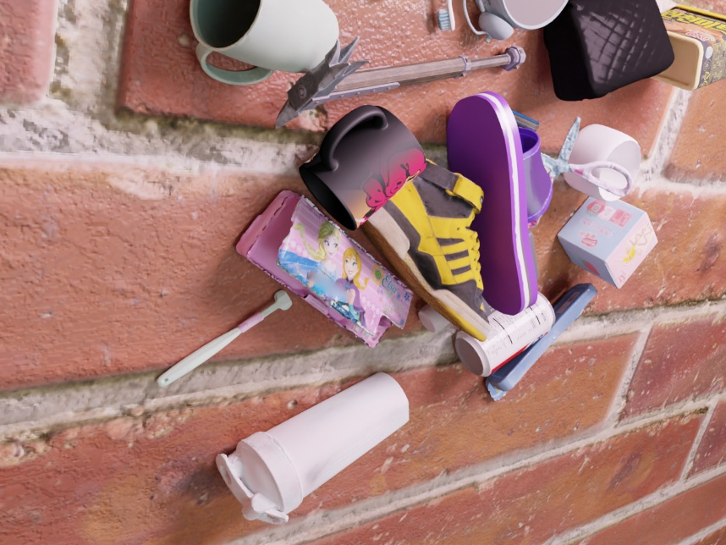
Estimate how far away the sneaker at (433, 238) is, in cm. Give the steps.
Edge pixels: (368, 217), (488, 335)
Actual span across the line of sight ≈ 19.1 cm
Span in pixels = √((488 − 368)² + (335 − 217)²) = 168 px
Focal length ≈ 780 px
Distance = focal length × actual span ÷ span in pixels = 780 × 19.1 ÷ 168 = 88.7 cm
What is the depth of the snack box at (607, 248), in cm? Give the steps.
Edge pixels: (633, 206), (582, 268)
Actual span across the line of sight ≈ 11.6 cm
Span in pixels = √((633 − 582)² + (268 − 206)²) = 80 px
Distance = focal length × actual span ÷ span in pixels = 780 × 11.6 ÷ 80 = 113.1 cm
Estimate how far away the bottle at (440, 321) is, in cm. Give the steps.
Edge pixels: (425, 328), (535, 249)
Actual span across the line of sight ≈ 17.3 cm
Span in pixels = √((535 − 425)² + (328 − 249)²) = 135 px
Distance = focal length × actual span ÷ span in pixels = 780 × 17.3 ÷ 135 = 100.0 cm
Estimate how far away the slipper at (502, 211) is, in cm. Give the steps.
Edge pixels: (478, 93), (505, 313)
Actual span across the line of sight ≈ 25.9 cm
Span in pixels = √((505 − 478)² + (313 − 93)²) = 222 px
Distance = focal length × actual span ÷ span in pixels = 780 × 25.9 ÷ 222 = 91.0 cm
